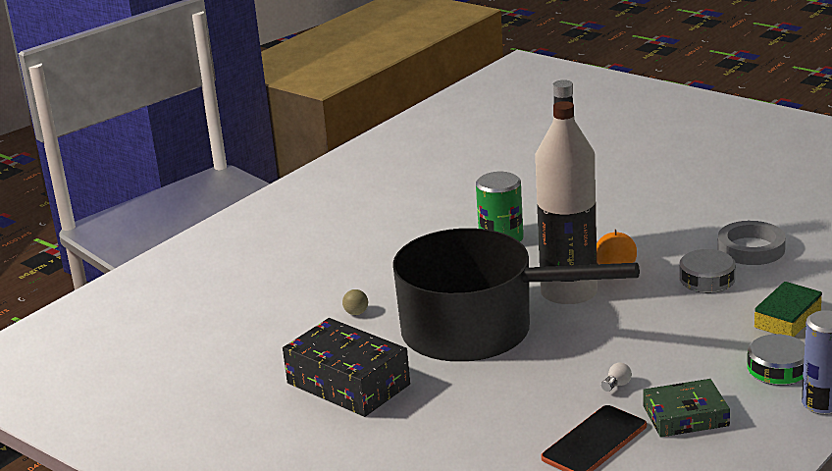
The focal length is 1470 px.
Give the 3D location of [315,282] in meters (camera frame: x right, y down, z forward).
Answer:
(-0.162, 0.075, 2.373)

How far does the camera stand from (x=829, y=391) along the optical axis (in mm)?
1932

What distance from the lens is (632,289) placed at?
227.7 cm

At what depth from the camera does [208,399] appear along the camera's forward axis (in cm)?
209.4

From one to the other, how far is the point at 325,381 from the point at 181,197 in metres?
1.190

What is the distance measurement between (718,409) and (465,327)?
0.381 meters

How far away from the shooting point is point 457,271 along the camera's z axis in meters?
2.282

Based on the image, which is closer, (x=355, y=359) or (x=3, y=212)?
(x=355, y=359)

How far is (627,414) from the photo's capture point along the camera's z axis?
1.973 m

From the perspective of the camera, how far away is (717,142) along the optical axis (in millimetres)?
2725

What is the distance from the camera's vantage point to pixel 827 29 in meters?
4.996

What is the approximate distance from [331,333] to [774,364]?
620mm

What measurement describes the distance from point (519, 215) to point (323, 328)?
0.449 meters

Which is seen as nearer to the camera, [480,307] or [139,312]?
[480,307]

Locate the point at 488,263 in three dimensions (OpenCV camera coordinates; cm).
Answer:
(11.1, 4.3, 226.5)

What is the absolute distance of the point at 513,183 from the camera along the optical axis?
7.827 ft

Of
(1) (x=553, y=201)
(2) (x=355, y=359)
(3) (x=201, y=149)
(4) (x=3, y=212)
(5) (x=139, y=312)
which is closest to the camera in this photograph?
(2) (x=355, y=359)

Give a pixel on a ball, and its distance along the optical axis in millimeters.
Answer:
[355,302], 2247 millimeters
